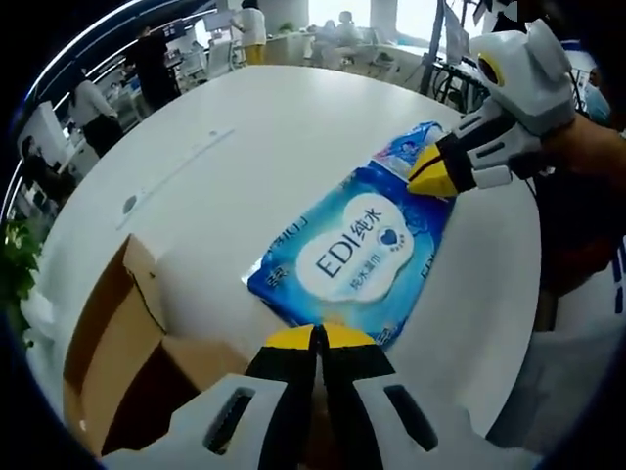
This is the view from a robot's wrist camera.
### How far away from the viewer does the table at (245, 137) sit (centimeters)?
31.1

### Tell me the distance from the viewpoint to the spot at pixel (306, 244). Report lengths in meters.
0.163

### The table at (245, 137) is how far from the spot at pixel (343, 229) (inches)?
10.3

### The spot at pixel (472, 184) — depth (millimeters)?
128

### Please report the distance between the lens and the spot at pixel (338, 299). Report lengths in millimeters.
140

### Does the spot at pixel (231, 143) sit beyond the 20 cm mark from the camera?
yep

